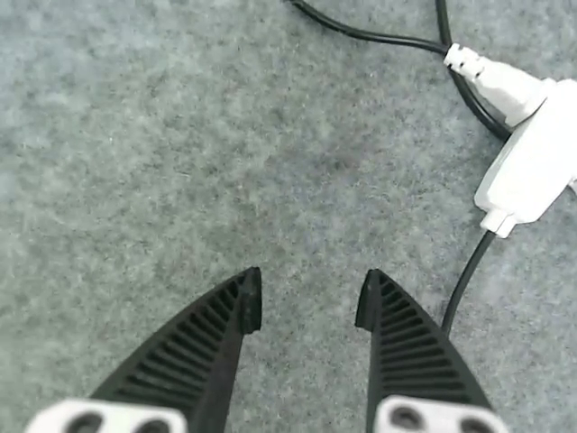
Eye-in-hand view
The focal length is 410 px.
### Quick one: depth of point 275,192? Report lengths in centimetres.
15.1 centimetres.

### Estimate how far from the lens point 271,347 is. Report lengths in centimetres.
14.5 centimetres.

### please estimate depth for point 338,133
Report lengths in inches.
6.1 inches.

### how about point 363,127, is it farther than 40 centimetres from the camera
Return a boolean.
False

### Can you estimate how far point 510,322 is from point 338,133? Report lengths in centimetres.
9.7 centimetres.

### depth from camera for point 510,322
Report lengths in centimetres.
15.6 centimetres.

